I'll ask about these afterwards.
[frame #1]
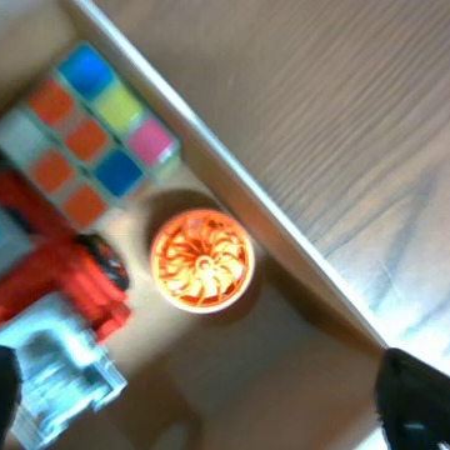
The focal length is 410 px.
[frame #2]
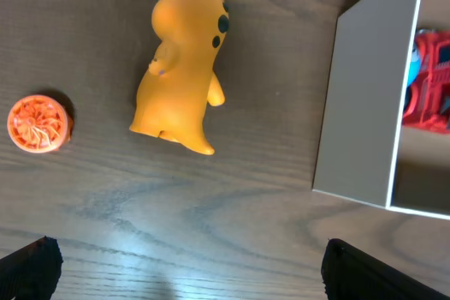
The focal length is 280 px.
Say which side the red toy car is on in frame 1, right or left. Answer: left
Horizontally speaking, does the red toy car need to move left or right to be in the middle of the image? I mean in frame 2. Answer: left
